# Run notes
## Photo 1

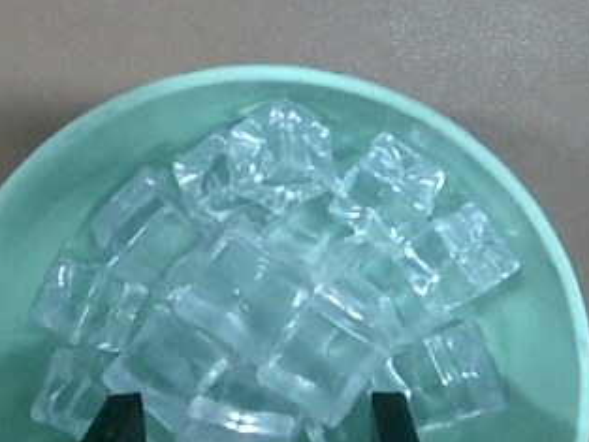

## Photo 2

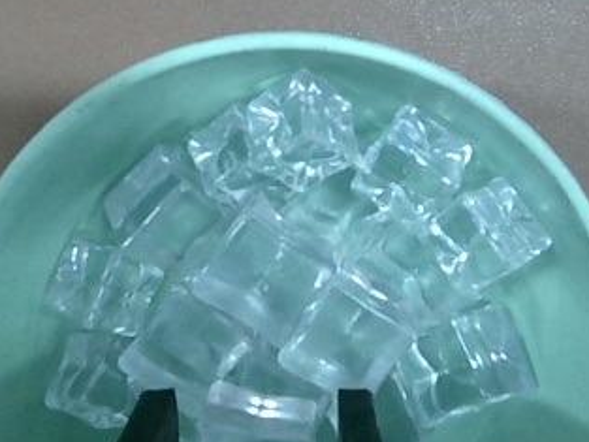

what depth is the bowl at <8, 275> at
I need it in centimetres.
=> Around 15.8 cm
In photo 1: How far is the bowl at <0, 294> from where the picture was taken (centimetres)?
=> Around 16.5 cm
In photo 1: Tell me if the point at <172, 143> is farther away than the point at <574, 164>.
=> No
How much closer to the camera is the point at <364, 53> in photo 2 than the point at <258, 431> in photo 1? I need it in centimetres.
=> 3.7 cm
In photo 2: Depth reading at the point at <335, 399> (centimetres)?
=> Around 16.3 cm
